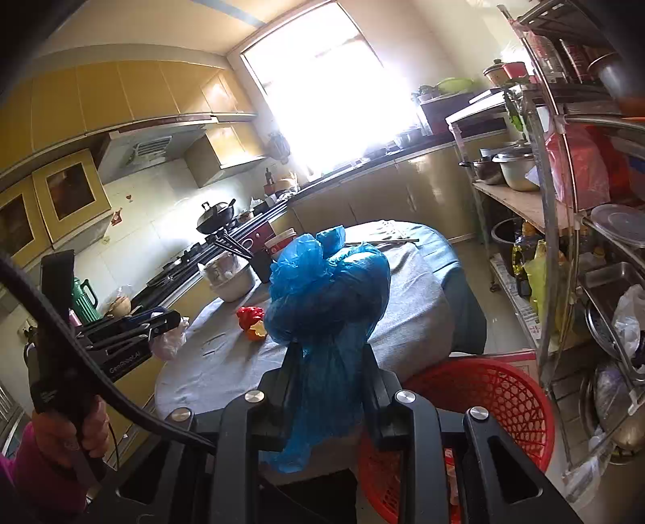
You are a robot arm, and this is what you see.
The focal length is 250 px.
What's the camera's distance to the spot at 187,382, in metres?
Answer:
0.48 metres
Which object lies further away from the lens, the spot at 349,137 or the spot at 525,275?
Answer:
the spot at 349,137
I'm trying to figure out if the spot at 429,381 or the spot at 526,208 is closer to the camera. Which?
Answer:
the spot at 429,381
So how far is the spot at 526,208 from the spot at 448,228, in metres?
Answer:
1.17 metres
